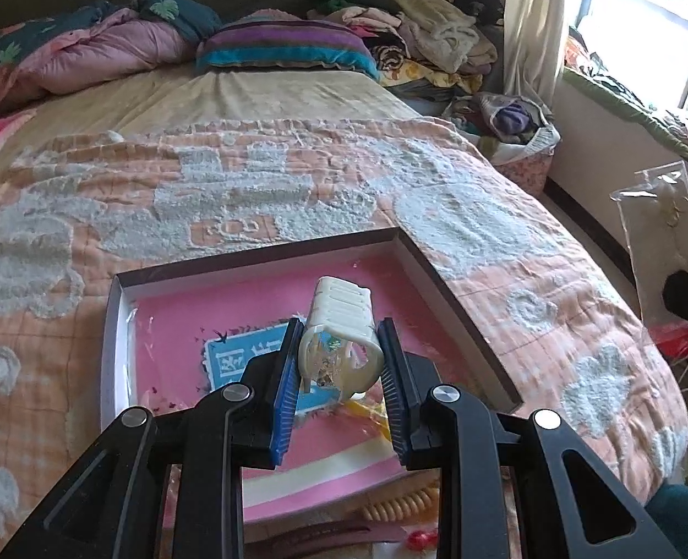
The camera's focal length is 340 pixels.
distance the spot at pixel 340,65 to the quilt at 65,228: 99 cm.
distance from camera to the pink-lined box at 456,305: 30 cm.
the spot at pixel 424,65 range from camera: 138 cm.
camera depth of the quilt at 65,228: 32 cm.
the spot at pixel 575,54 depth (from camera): 119 cm.
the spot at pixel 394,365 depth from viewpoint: 10 cm.
